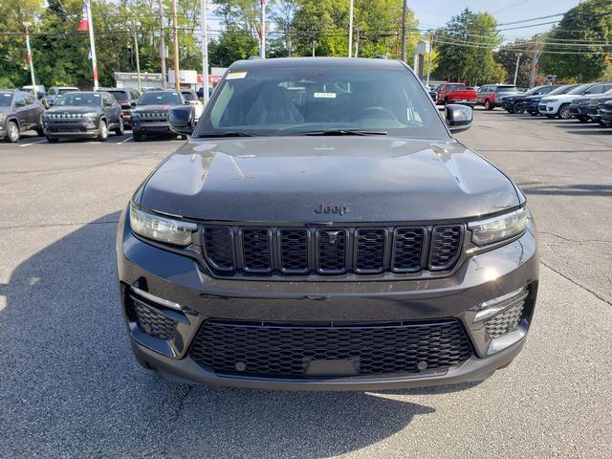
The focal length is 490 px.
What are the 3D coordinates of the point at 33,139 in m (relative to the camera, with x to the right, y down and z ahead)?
(-10.13, -3.36, 18.25)

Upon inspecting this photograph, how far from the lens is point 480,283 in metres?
2.10

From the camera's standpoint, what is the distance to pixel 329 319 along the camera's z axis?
202cm

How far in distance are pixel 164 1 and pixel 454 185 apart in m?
73.2

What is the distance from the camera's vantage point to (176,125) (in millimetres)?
4074

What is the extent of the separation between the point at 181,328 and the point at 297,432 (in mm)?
836

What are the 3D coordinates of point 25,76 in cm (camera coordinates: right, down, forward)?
(-3685, -2003, 6438)

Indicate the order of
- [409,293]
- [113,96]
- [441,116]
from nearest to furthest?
[409,293], [441,116], [113,96]

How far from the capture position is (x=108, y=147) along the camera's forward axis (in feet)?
49.9

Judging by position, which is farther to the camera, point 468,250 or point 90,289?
point 90,289

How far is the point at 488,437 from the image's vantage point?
95.3 inches

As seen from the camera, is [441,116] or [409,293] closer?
[409,293]

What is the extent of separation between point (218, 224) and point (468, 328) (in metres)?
1.16

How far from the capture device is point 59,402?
2670 mm

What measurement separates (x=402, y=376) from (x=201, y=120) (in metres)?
2.33

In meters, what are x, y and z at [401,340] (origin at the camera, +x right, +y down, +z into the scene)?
(0.41, 0.48, 2.10)

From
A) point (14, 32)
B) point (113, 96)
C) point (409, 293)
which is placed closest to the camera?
point (409, 293)

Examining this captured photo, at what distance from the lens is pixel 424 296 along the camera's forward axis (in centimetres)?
203

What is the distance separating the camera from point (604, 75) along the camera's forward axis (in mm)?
60656

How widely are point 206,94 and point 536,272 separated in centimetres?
1818

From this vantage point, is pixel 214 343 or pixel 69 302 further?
pixel 69 302

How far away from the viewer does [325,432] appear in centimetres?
246

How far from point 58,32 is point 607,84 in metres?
65.0
